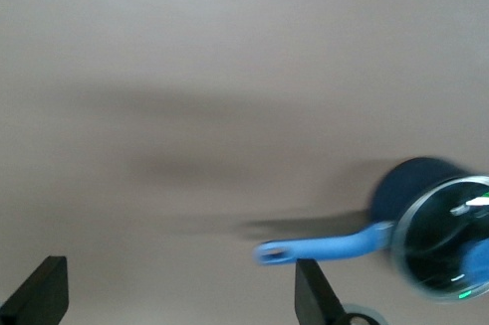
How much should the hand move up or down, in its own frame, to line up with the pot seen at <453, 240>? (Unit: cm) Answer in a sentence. The TCP, moving up or down in the gripper frame to center on the pot seen at <453, 240>, needs to go 10.4 centimeters down.
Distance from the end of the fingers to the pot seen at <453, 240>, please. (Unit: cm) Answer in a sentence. Distance from the claw tips to the pot seen at <453, 240> is estimated at 42.1 centimeters.
